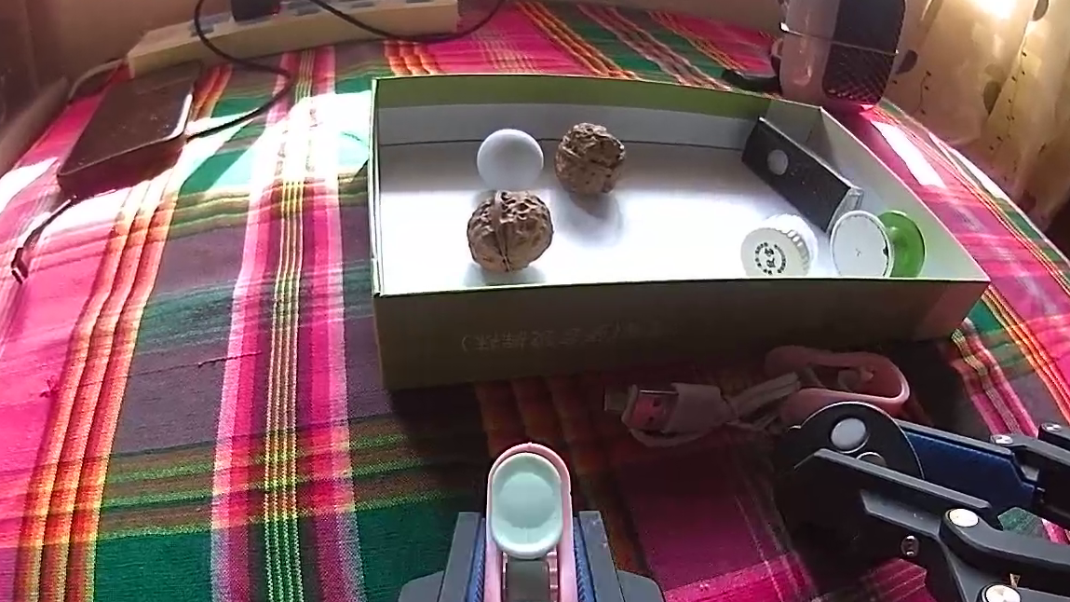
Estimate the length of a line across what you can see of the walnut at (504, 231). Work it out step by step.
Real span ≈ 2.8 cm
Edges: (467, 231), (552, 231)
Span in pixels = 552 - 467 = 85 px
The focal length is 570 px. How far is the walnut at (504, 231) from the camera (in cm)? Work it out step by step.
Depth = focal length × real span / span in pixels = 570 × 2.8 / 85 = 18.8 cm
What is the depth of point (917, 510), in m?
0.11
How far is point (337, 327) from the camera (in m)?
0.17
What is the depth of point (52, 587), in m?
0.11
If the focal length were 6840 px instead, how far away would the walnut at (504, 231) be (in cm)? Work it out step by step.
Depth = focal length × real span / span in pixels = 6840 × 2.8 / 85 = 225.3 cm
